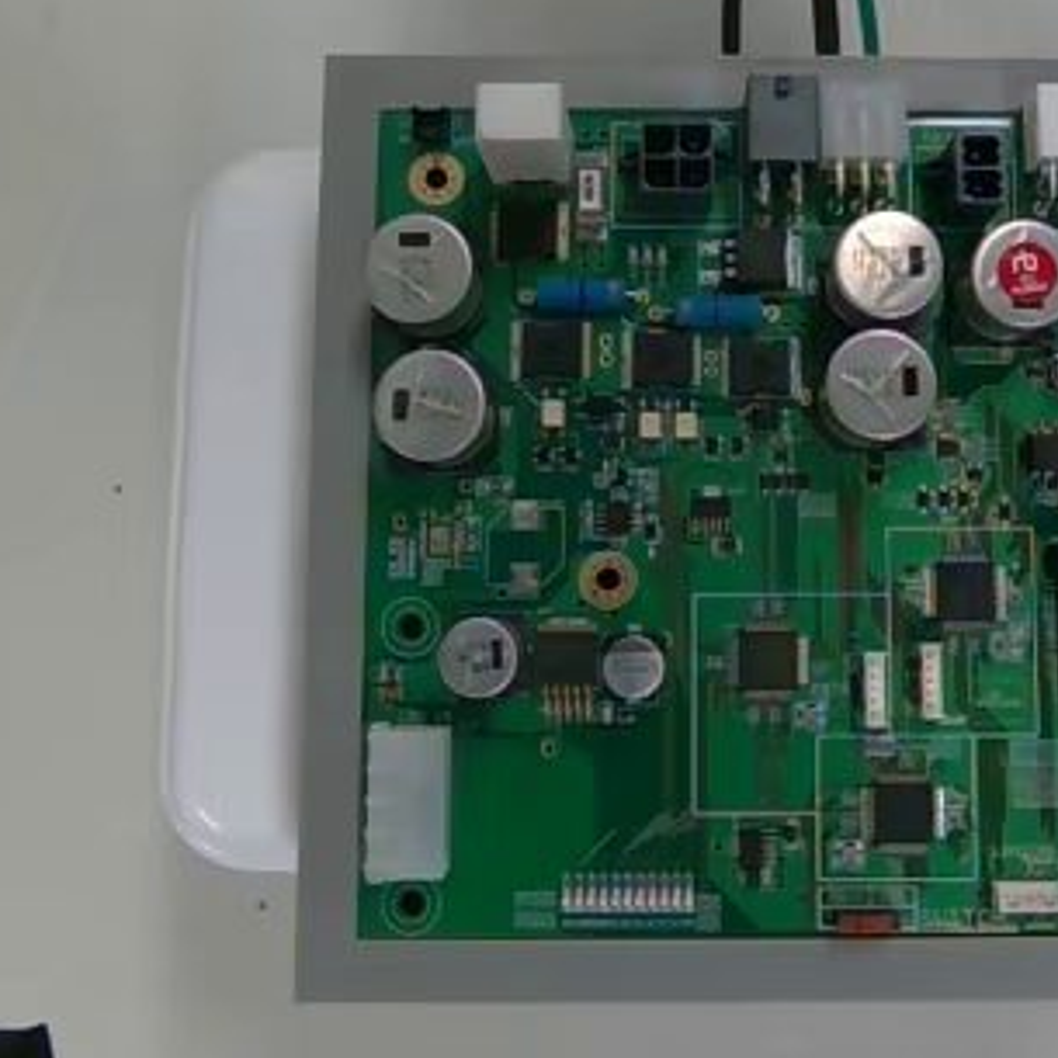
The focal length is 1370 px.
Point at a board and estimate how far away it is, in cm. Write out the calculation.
Pixel: (660, 601)
Edge pixels: (887, 129), (891, 934)
Size in pixels = √((891 − 887)² + (934 − 129)²) = 805 px
Physical size ≈ 13.2 cm
Depth = focal length × physical size / size in pixels = 1370 × 13.2 / 805 = 22.5 cm
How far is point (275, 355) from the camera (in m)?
0.266
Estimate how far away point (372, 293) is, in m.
0.218
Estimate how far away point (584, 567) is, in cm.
22.9
